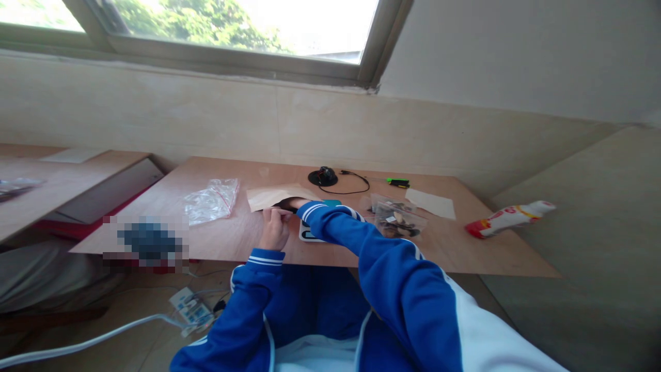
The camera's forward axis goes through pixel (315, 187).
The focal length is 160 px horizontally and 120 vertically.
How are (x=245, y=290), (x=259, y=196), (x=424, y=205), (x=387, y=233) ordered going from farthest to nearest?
(x=424, y=205)
(x=387, y=233)
(x=259, y=196)
(x=245, y=290)

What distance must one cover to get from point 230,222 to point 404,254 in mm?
448

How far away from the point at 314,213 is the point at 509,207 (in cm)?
52.7

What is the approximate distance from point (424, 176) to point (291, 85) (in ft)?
2.392

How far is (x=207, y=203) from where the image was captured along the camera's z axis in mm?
515

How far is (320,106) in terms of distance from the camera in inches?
21.21

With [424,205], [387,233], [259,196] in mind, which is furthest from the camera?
[424,205]

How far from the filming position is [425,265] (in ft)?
0.661

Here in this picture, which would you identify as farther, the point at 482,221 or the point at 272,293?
the point at 482,221

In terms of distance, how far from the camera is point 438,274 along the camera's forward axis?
198 millimetres

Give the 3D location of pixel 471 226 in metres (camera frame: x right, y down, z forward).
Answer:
(0.489, 0.163, 0.518)

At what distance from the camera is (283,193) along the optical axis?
39.4 cm

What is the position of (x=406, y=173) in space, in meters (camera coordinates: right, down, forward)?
(0.428, -0.088, 0.776)

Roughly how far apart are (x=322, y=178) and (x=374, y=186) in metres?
0.215

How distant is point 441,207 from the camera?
24.26 inches

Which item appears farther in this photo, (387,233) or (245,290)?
(387,233)

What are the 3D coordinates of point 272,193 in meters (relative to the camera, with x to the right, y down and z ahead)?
(-0.108, 0.019, 0.410)

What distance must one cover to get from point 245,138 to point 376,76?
1.643ft

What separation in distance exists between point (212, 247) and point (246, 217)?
125mm

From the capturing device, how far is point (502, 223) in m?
0.438

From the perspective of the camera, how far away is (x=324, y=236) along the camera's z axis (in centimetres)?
30.6

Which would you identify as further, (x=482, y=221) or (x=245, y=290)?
(x=482, y=221)

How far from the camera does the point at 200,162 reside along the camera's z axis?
0.719 m
